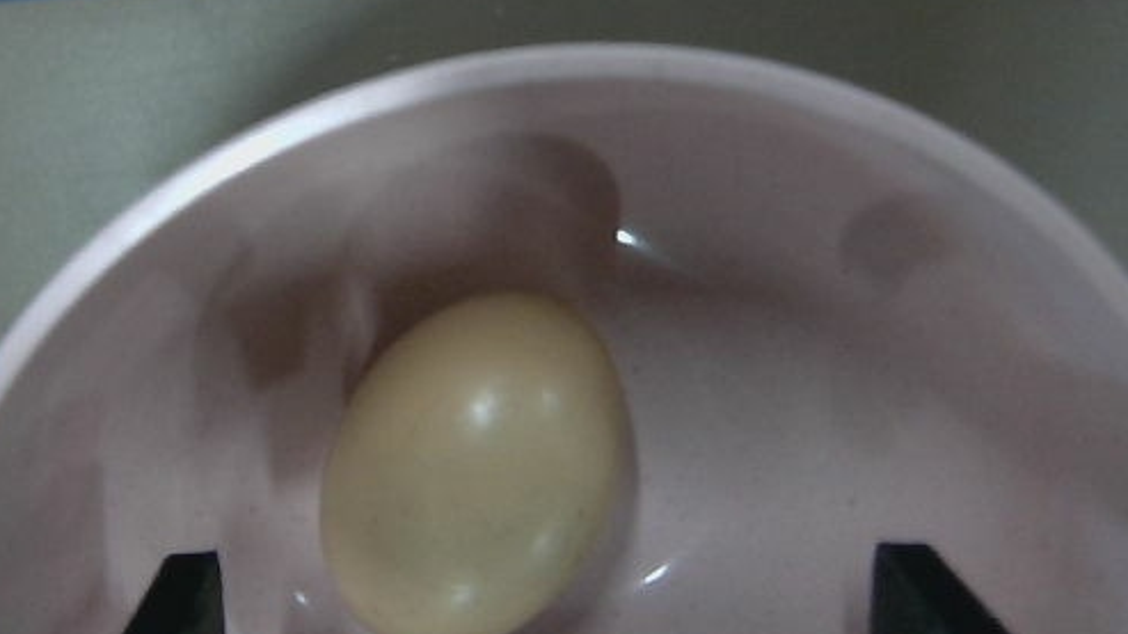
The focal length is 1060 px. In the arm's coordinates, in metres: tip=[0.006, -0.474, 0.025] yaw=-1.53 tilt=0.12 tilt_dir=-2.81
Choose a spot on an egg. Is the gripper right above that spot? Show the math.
Egg: at (481, 465)
Going straight down, the gripper lands at: (539, 577)
Error right in the picture ≈ -0.009 m
Error up in the picture ≈ 0.022 m
Picture right, in the arm's axes = (cos(yaw), sin(yaw)) = (cos(-1.53), sin(-1.53)) = (0.041, -0.999)
Picture up, in the arm's axes = (-sin(yaw), cos(yaw)) = (0.999, 0.041)
Move = error right × picture right + error up × picture up = -0.009 × (0.041, -0.999) + 0.022 × (0.999, 0.041) = (0.022, 0.010) m
Target = tip + move = (0.006, -0.474) + (0.022, 0.010) = (0.028, -0.464) m
Distance to move = √(0.022² + 0.010²) = 0.024 m
Lined up (within 0.02 m)? 0.024 ≥ 0.02, so no
